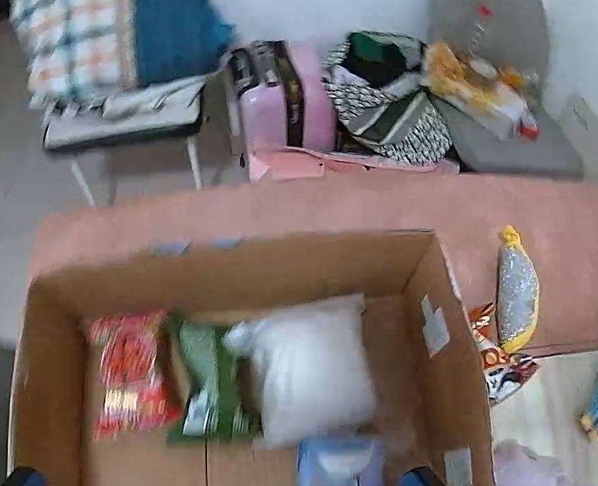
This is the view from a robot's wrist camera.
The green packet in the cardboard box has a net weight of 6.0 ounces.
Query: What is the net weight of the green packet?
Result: The green packet has a net weight of 6.0 ounces.
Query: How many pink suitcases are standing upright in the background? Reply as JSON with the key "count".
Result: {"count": 1}
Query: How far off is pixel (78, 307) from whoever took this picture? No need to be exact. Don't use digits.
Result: Thirty-seven centimetres
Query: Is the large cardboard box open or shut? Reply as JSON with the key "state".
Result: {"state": "open"}
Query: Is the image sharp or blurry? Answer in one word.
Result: Blurry
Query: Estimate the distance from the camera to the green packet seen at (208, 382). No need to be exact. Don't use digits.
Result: Thirty-three centimetres
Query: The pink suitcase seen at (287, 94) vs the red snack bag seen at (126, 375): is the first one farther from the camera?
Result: Yes
